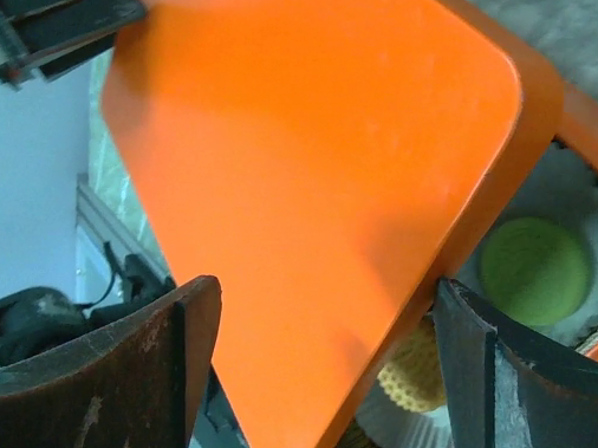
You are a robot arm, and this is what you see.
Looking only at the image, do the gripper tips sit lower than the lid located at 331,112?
yes
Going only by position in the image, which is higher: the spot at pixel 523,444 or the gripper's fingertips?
the gripper's fingertips
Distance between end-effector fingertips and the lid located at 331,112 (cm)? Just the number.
6.5
